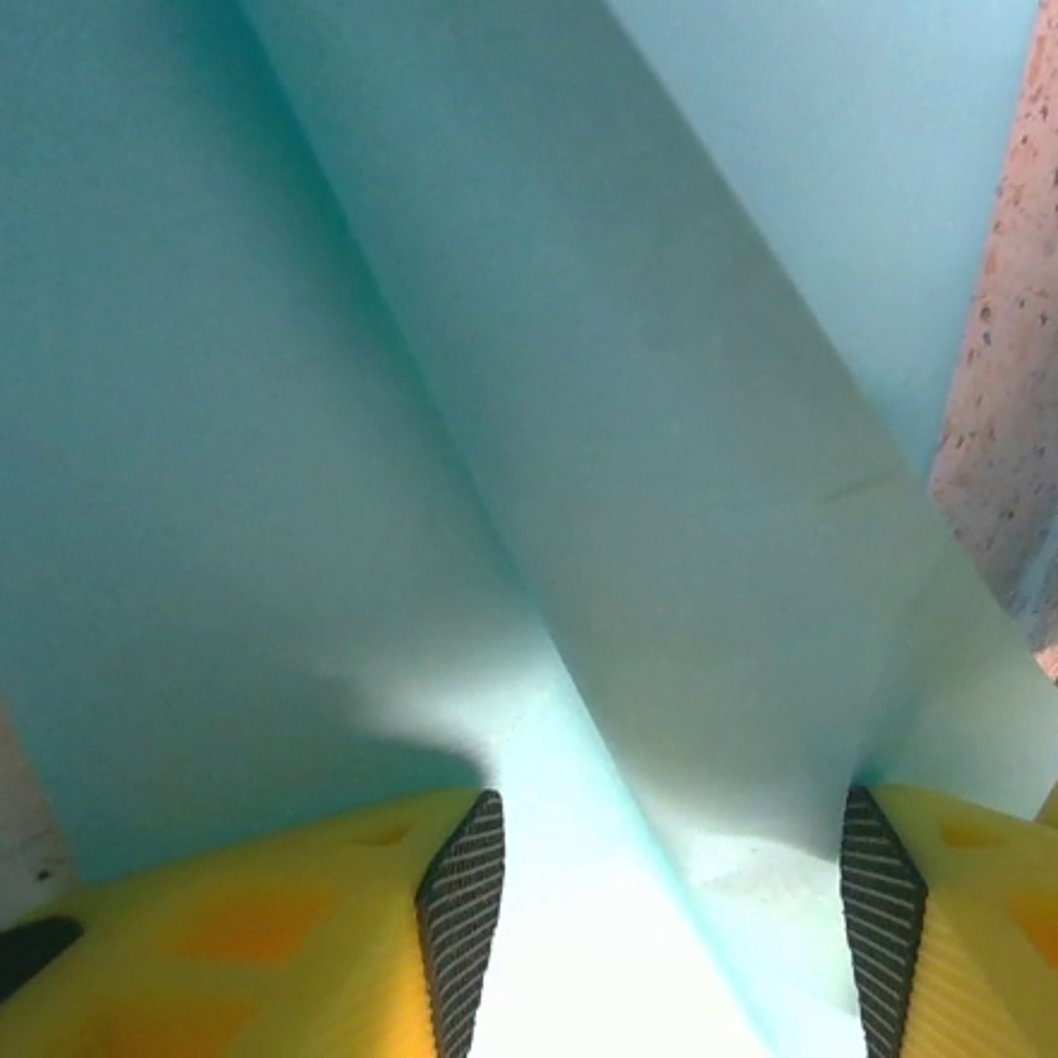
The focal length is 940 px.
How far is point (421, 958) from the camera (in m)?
0.068
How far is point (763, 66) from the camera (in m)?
0.077
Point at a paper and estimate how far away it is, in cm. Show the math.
Position in the image: (239, 510)
Edge pixels: (12, 712), (765, 239)
Apparent size = √((765 - 12)² + (712 - 239)²) = 889 px
True size ≈ 6.2 cm
Distance from the camera = focal length × true size / apparent size = 940 × 6.2 / 889 = 6.6 cm
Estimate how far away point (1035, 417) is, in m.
0.133
